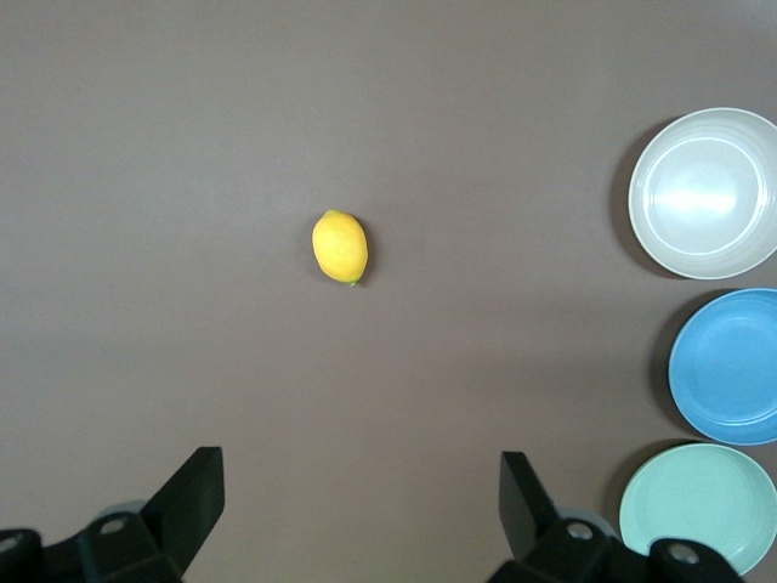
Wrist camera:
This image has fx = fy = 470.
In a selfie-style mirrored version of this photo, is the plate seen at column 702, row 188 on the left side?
yes

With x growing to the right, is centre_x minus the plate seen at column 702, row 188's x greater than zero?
no

